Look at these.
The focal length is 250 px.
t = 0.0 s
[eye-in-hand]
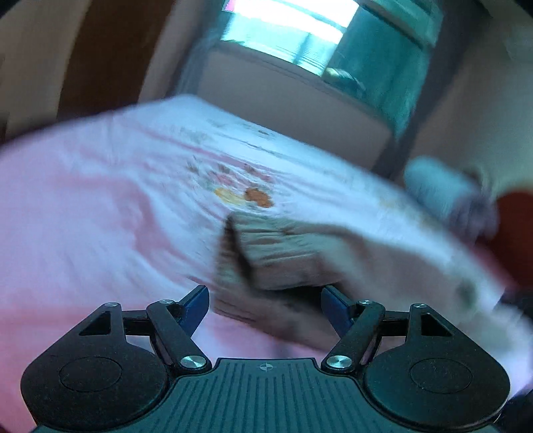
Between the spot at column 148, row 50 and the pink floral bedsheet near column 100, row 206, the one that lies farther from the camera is the spot at column 148, row 50.
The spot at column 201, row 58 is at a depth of 1.31 meters.
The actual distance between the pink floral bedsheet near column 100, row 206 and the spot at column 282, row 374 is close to 0.26 meters.
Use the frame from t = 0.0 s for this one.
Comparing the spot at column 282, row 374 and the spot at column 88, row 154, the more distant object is the spot at column 88, row 154.
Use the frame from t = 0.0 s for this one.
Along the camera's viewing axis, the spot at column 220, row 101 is 1.56 meters out.
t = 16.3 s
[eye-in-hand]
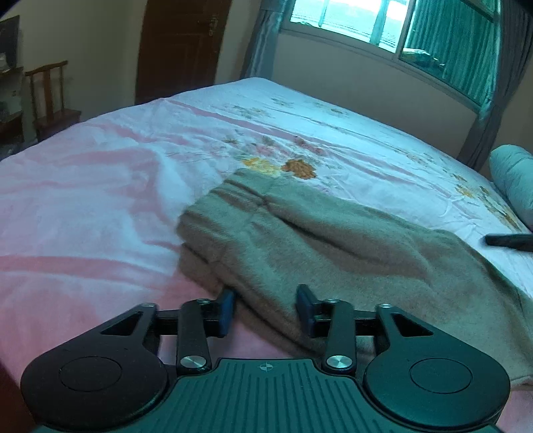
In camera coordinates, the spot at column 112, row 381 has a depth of 0.05 meters.
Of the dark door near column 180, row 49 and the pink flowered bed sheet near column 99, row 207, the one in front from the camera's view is the pink flowered bed sheet.
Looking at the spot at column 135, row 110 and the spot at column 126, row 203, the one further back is the spot at column 135, row 110.
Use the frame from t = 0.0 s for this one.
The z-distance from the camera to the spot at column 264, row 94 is 1.57 meters.
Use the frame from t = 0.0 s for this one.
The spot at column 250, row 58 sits 1.43 meters from the camera.
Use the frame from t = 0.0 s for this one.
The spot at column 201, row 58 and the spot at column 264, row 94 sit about 0.51 meters from each other.
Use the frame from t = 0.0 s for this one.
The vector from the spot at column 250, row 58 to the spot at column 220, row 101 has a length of 0.39 meters.
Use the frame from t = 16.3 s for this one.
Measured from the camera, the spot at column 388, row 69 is 1.27 meters away.
